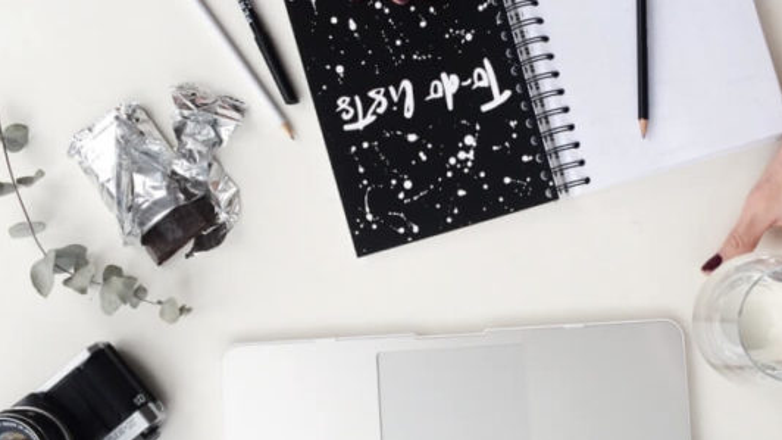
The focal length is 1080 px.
Next, the distance between the glass of water seen at <775, 320> and the crumpled foil wrapper seen at <165, 172>. 413 mm
In this picture, how far from the camera is the glass of water seen at <775, 320>? 691 mm
I'd like to know the distance between the point at <337, 2> and the point at <160, 286>. 226 mm
If I drew a straight line from the point at <140, 320> to the point at <729, 261>, how long would it be? 396 mm
Depth to the crumpled foil wrapper seen at <165, 172>, please. 723 mm
How far away from the viewer does the point at <729, 261> sit? 705 mm
